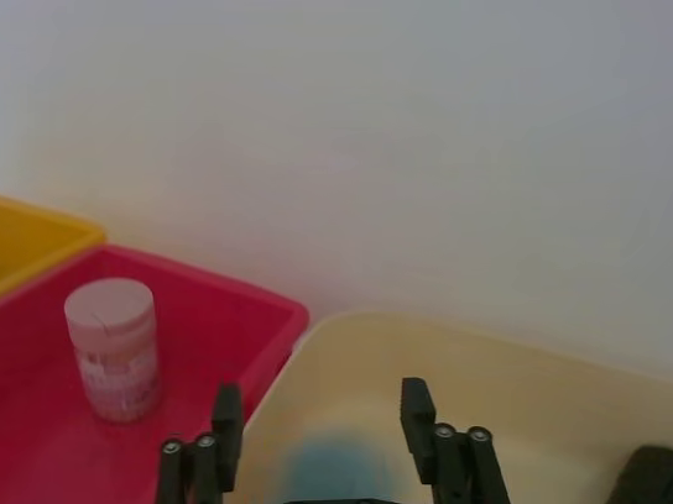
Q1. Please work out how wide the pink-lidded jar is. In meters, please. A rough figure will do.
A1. 0.04 m

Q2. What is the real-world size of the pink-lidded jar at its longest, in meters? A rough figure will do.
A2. 0.09 m

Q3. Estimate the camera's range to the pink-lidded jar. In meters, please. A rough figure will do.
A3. 0.27 m

